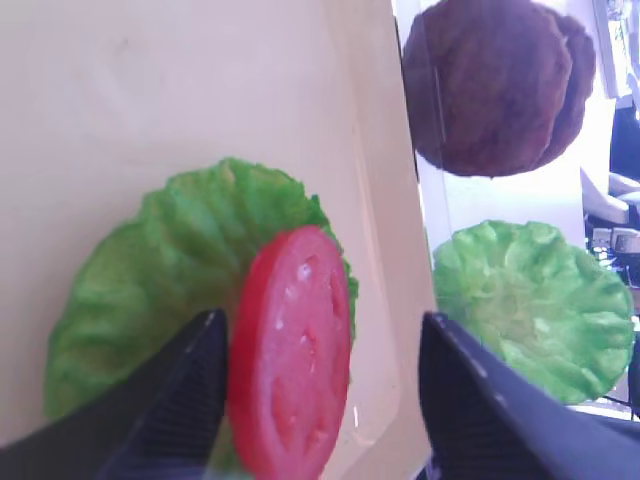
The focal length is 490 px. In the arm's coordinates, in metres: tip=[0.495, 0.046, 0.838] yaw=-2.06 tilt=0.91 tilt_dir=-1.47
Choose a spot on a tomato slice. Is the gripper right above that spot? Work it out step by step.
Tomato slice: at (291, 350)
Where the gripper would land: (290, 326)
Error right in the picture ≈ 0.002 m
Error up in the picture ≈ -0.007 m
Picture right, in the arm's axes = (cos(yaw), sin(yaw)) = (cos(-2.06), sin(-2.06)) = (-0.470, -0.883)
Picture up, in the arm's axes = (-sin(yaw), cos(yaw)) = (0.883, -0.470)
Move = error right × picture right + error up × picture up = 0.002 × (-0.470, -0.883) + (-0.007) × (0.883, -0.470) = (-0.007, 0.002) m
Goal = tip + move = (0.495, 0.046) + (-0.007, 0.002) = (0.488, 0.048) m
Length of the move = √((-0.007)² + 0.002²) = 0.007 m
Lined up (within 0.02 m)? 0.007 < 0.02, so yes
